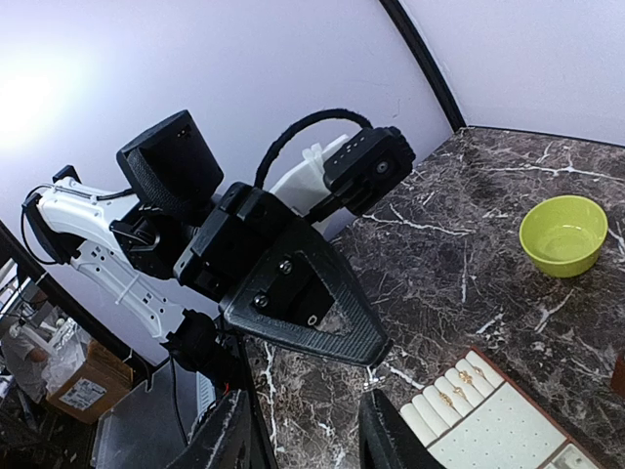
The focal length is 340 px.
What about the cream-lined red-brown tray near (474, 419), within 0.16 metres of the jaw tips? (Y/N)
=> N.
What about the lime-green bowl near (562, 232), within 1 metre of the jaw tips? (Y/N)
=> Y.
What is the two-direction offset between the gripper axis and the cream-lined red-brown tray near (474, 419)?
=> 0.160 metres to the right / 0.179 metres down.
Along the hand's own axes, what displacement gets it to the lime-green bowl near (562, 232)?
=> 0.332 metres to the right / 0.056 metres down / 0.249 metres forward.
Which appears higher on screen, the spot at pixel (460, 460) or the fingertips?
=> The fingertips.
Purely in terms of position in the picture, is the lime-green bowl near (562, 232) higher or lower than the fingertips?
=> Higher.
